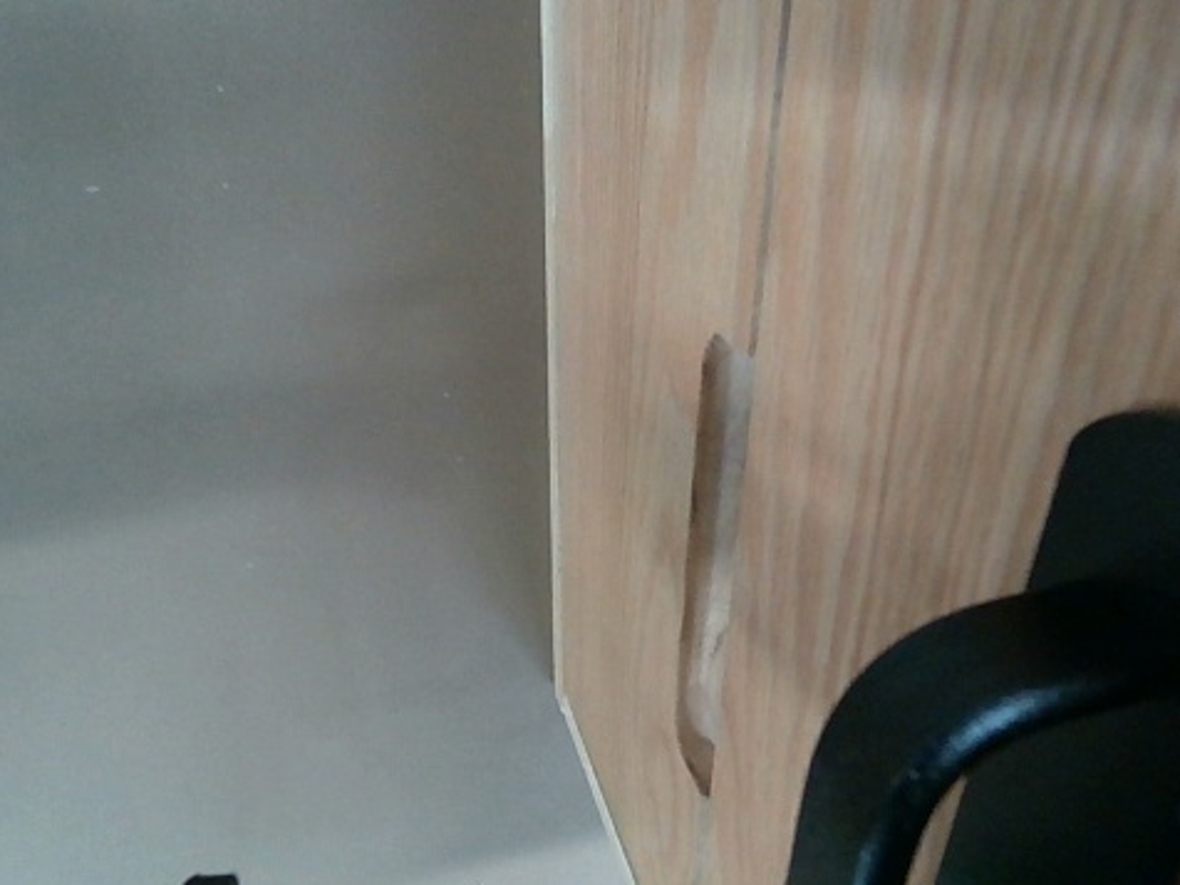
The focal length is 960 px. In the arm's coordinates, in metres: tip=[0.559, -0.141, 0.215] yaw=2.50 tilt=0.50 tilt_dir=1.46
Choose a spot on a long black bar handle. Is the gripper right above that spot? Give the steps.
Long black bar handle: at (886, 772)
Where the gripper would land: (382, 356)
Error right in the picture ≈ 0.031 m
Error up in the picture ≈ 0.059 m, after correcting for the viewing angle (in raw pixels, the point is below the landing spot)
Picture right, in the arm's axes = (cos(yaw), sin(yaw)) = (cos(2.50), sin(2.50)) = (-0.801, 0.598)
Picture up, in the arm's axes = (-sin(yaw), cos(yaw)) = (-0.598, -0.801)
Move = error right × picture right + error up × picture up = 0.031 × (-0.801, 0.598) + 0.059 × (-0.598, -0.801) = (-0.060, -0.029) m
New position = tip + move = (0.559, -0.141) + (-0.060, -0.029) = (0.499, -0.170) m
Length of the move = √((-0.060)² + (-0.029)²) = 0.067 m
Lined up (within 0.02 m)? 0.067 ≥ 0.02, so no
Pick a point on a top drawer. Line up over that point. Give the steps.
Top drawer: at (1079, 296)
Where the gripper would land: (382, 356)
Error right in the picture ≈ 0.063 m
Error up in the picture ≈ 0.097 m
Picture right, in the arm's axes = (cos(yaw), sin(yaw)) = (cos(2.50), sin(2.50)) = (-0.801, 0.598)
Picture up, in the arm's axes = (-sin(yaw), cos(yaw)) = (-0.598, -0.801)
Move = error right × picture right + error up × picture up = 0.063 × (-0.801, 0.598) + 0.097 × (-0.598, -0.801) = (-0.108, -0.040) m
New position = tip + move = (0.559, -0.141) + (-0.108, -0.040) = (0.451, -0.181) m
Length of the move = √((-0.108)² + (-0.040)²) = 0.115 m
Lined up already (within 0.02 m)? 0.115 ≥ 0.02, so no
